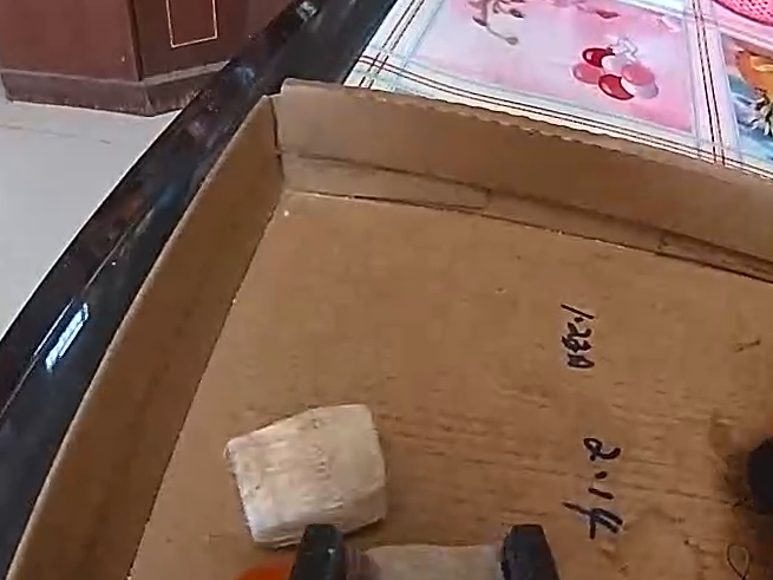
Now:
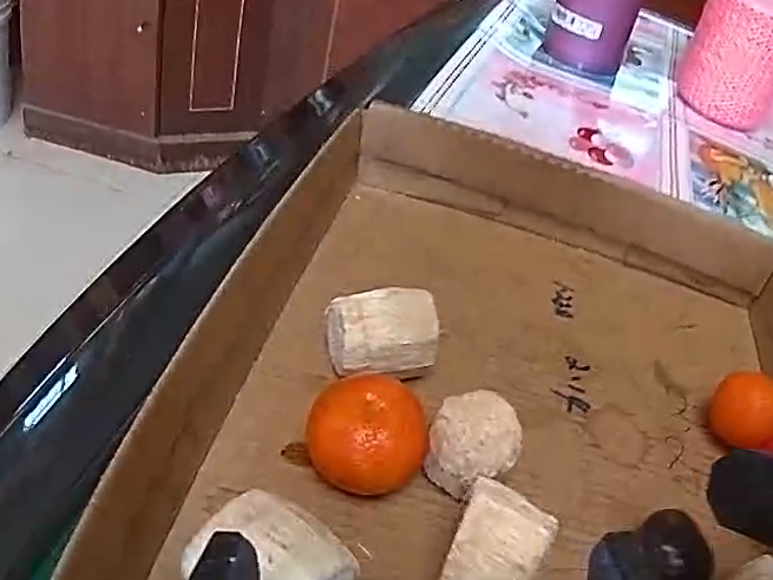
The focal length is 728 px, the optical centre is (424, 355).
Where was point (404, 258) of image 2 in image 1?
[353, 297]
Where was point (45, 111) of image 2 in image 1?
[22, 72]
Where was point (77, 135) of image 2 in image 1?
[59, 91]
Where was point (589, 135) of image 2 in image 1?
[598, 58]
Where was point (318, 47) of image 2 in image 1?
out of view
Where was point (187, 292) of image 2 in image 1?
[62, 409]
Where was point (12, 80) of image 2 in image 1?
out of view
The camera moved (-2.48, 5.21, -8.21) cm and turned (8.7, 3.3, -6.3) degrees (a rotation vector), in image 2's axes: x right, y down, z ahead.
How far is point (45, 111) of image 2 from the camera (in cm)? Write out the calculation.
Same point in image 1: (22, 72)
Lens distortion: too large to triangulate
Estimated depth ≈ 151.6 cm
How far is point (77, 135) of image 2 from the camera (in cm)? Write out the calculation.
Same point in image 1: (59, 91)
Lens distortion: too large to triangulate
Estimated depth ≈ 153.4 cm
